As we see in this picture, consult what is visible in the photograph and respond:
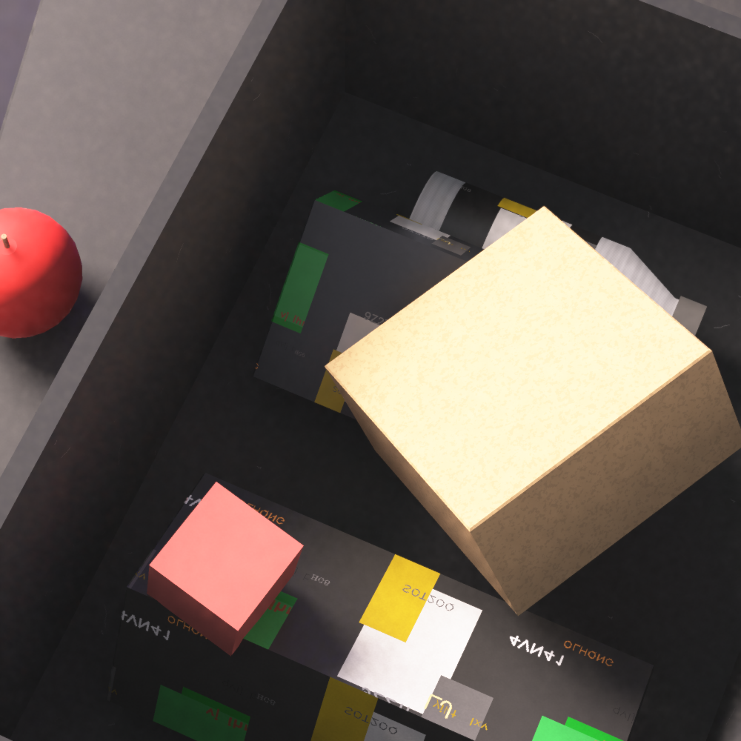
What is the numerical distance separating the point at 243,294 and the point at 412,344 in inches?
6.47

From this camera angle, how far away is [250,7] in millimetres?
1001

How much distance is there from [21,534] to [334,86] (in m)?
0.315

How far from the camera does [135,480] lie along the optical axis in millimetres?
884

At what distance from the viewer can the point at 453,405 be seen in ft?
2.506

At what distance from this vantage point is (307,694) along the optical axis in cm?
77.4

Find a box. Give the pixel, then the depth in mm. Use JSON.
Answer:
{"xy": [538, 406], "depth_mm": 748}

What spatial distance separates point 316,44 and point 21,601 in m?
0.287

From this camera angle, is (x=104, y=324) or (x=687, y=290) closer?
(x=104, y=324)

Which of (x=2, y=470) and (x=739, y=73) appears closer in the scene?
(x=739, y=73)

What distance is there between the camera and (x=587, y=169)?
945 millimetres

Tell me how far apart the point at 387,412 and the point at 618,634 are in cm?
17.8

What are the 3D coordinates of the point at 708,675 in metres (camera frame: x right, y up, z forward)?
(0.152, -0.137, 0.867)

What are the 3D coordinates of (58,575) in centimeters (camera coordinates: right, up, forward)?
(-13.2, -8.7, 82.0)

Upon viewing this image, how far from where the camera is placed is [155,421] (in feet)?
2.869

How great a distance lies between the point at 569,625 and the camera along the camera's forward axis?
0.875 m

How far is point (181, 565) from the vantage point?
737 mm

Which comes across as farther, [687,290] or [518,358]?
[687,290]
